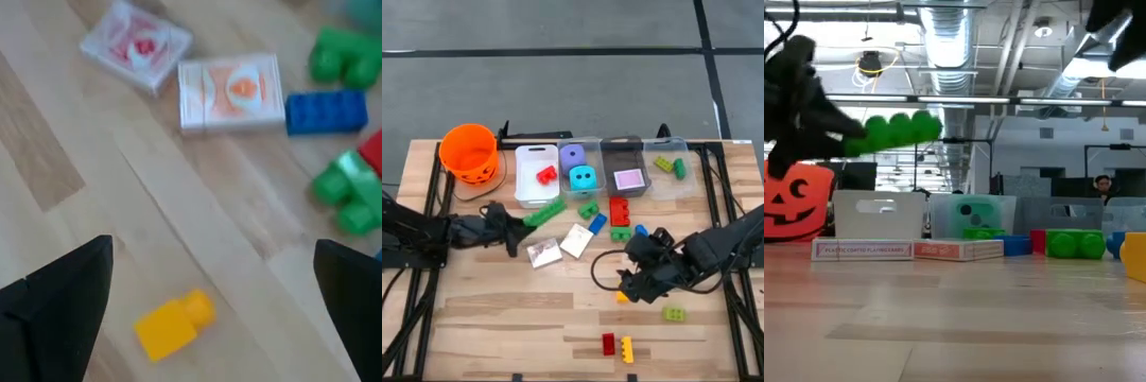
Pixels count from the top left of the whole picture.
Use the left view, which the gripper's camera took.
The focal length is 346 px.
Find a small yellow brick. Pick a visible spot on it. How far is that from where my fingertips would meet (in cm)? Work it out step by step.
Where the fingertips would meet: at (216, 251), depth ~ 10.9 cm
Small yellow brick: at (174, 325), depth ~ 24.8 cm
Forward = object depth - fingertip depth = 24.8 - 10.9 = 13.9 cm
Right of the fingertips ~ -1.7 cm
Down from the fingertips ~ 7.7 cm
Total distance = sqrt(forward**2 + right**2 + down**2) = sqrt(13.9**2 + (-1.7)**2 + 7.7**2) = 16.0 cm
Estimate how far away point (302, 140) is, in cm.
31.0
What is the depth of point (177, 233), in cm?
29.7
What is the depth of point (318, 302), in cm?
27.3
